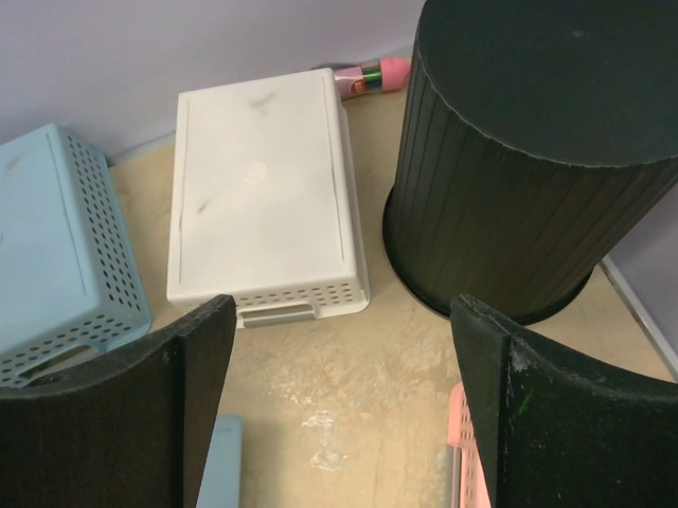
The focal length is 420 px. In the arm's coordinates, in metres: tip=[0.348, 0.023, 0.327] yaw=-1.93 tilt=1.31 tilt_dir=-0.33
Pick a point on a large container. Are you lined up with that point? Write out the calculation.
Large container: at (540, 140)
Where the gripper would land if lowered straight down: (381, 394)
Offset right in the image ≈ 0.097 m
Offset up in the image ≈ 0.094 m
Image right, in the arm's axes = (cos(yaw), sin(yaw)) = (cos(-1.93), sin(-1.93)) = (-0.352, -0.936)
Image up, in the arm's axes = (-sin(yaw), cos(yaw)) = (0.936, -0.352)
Move = offset right · image right + offset up · image up = 0.097 · (-0.352, -0.936) + 0.094 · (0.936, -0.352) = (0.054, -0.124) m
Target = tip + move = (0.348, 0.023) + (0.054, -0.124) = (0.402, -0.101) m
Distance to move = √(0.054² + (-0.124)²) = 0.135 m
Lined up (within 0.02 m)? 0.135 ≥ 0.02, so no
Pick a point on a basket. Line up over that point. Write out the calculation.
Basket: at (71, 293)
Where the gripper would land if lowered straight down: (381, 394)
Offset right in the image ≈ -0.306 m
Offset up in the image ≈ 0.092 m
Image right, in the arm's axes = (cos(yaw), sin(yaw)) = (cos(-1.93), sin(-1.93)) = (-0.352, -0.936)
Image up, in the arm's axes = (-sin(yaw), cos(yaw)) = (0.936, -0.352)
Move = offset right · image right + offset up · image up = -0.306 · (-0.352, -0.936) + 0.092 · (0.936, -0.352) = (0.194, 0.254) m
Target = tip + move = (0.348, 0.023) + (0.194, 0.254) = (0.542, 0.277) m
Distance to move = √(0.194² + 0.254²) = 0.320 m
Lined up to begin with (within 0.02 m)? 0.320 ≥ 0.02, so no
